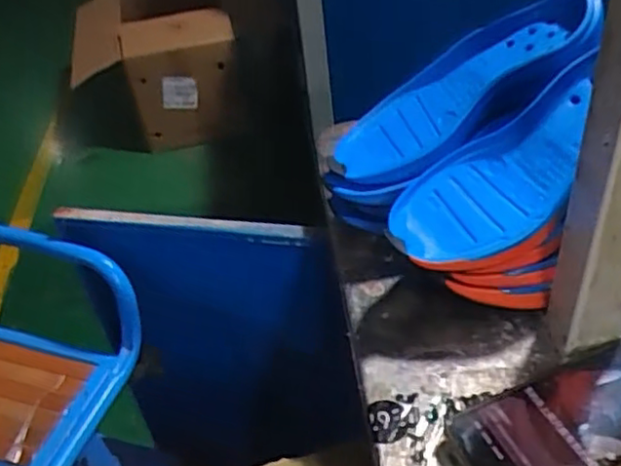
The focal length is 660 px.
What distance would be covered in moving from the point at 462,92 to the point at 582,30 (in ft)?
0.340

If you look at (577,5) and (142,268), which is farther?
(142,268)

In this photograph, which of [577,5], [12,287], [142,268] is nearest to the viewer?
[577,5]

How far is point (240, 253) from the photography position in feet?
2.477

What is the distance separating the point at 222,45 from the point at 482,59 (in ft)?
5.330

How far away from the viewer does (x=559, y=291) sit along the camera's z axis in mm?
474

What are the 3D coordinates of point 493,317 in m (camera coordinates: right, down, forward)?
(0.142, 0.065, 0.505)

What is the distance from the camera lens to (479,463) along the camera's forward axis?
0.399 metres

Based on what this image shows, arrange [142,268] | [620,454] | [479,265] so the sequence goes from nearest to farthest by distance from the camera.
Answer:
[620,454], [479,265], [142,268]

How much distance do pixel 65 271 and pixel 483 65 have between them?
1406 millimetres

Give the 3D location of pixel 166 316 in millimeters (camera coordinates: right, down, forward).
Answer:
(-189, 110, 874)

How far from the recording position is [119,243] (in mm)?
816

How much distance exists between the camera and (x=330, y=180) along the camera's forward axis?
1.814 ft

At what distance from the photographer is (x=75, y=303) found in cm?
169.8

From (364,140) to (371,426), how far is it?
25.2 cm

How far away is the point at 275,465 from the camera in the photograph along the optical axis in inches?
22.62

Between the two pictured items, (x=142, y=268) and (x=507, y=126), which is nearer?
(x=507, y=126)

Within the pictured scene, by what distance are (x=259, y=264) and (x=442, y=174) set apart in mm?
320

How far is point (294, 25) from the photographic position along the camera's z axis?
85.55 inches

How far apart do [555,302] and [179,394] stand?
2.035 feet

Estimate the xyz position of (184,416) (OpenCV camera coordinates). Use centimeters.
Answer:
(-18.3, 26.8, 96.6)

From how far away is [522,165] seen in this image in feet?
1.575

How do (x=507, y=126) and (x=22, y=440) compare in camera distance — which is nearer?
(x=507, y=126)
